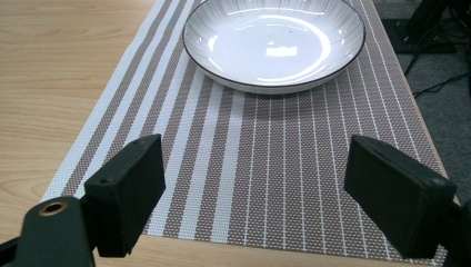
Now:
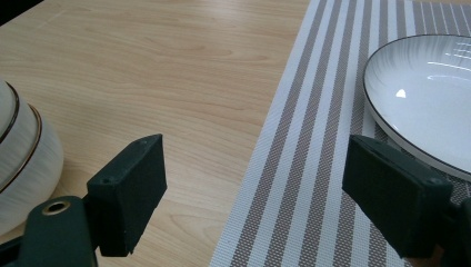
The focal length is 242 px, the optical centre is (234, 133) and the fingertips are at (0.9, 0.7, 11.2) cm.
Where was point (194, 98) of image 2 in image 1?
[43, 77]
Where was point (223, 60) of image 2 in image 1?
[78, 38]
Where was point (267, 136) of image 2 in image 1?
[106, 96]
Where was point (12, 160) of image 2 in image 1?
out of view
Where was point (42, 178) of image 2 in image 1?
out of view
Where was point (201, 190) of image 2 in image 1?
[35, 155]
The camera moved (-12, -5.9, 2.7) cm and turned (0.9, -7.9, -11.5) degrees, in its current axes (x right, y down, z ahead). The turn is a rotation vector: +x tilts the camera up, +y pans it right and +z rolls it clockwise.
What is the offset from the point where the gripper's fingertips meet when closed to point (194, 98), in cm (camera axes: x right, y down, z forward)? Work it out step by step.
Match in image 1: (43, 77)
Lens distortion: small
Corrected for the turn = (43, 77) rotated by (-0.9, 7.9, 11.5) degrees = (105, 55)
Shift in x = 105 − 194 = -89 px
Pixels from centre = 105 − 234 = -129 px
Depth = (focal length × move right − pixels from centre × move ahead) / shift = (242 × (-12) − (-129) × 2.7) / (-89) = (-2904 − (-348.3)) / (-89) = -2555.7 / (-89) = 28.7 cm
Right of the camera = (x − centre x) × depth / focal length = (194 − 234) × 28.7 / 242 = -4.7 cm
Down from the camera = (y − centre y) × depth / focal length = (98 − 133) × 28.7 / 242 = -4.2 cm
From the fingertips = (right, down, depth) − fingertips = (-4.7, -4.2, 28.7) − (0.9, 0.7, 11.2) = (-5.6, -4.9, 17.5) cm
Between the fingers? no
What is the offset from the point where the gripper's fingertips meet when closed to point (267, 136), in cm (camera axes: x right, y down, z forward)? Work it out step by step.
Match in image 1: (106, 96)
Lens distortion: small
Corrected for the turn = (106, 96) rotated by (-0.9, 7.9, 11.5) degrees = (155, 82)
Shift in x = 155 − 267 = -112 px
Pixels from centre = 155 − 234 = -79 px
Depth = (focal length × move right − pixels from centre × move ahead) / shift = (242 × (-12) − (-79) × 2.7) / (-112) = (-2904 − (-213.3)) / (-112) = -2690.7 / (-112) = 24.0 cm
Right of the camera = (x − centre x) × depth / focal length = (267 − 234) × 24.0 / 242 = 3.3 cm
Down from the camera = (y − centre y) × depth / focal length = (136 − 133) × 24.0 / 242 = 0.3 cm
From the fingertips = (right, down, depth) − fingertips = (3.3, 0.3, 24.0) − (0.9, 0.7, 11.2) = (2.4, -0.4, 12.8) cm
Between the fingers? no
